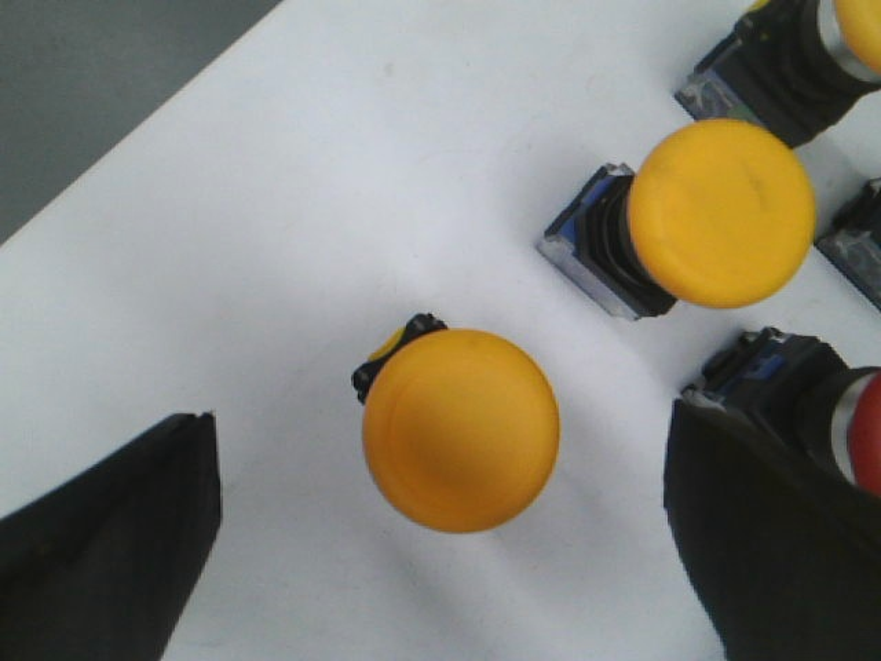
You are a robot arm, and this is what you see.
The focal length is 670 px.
Side to side, the width of the yellow button @ (460, 406) is about 3.8 centimetres.
